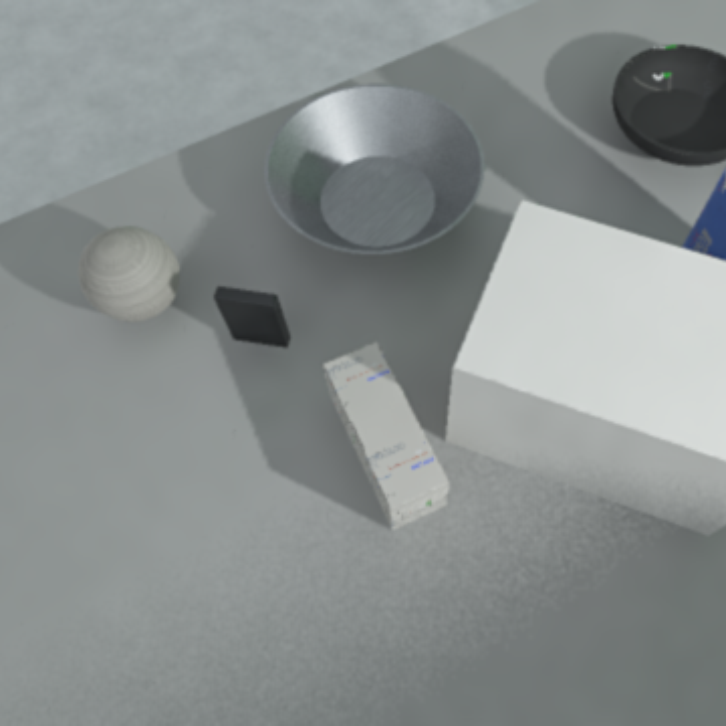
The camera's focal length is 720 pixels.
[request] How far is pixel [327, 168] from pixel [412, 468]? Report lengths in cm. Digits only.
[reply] 23.7
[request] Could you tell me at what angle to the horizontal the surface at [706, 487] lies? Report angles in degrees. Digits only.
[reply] 90
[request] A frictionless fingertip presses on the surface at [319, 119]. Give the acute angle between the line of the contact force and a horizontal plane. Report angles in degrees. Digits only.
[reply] 39
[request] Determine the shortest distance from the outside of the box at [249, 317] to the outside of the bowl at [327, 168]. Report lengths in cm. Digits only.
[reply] 4.6
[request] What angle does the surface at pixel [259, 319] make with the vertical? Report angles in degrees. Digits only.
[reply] 0
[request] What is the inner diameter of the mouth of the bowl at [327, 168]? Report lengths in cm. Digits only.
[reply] 13.5
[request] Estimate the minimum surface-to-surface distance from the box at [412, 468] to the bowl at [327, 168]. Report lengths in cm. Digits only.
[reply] 6.0
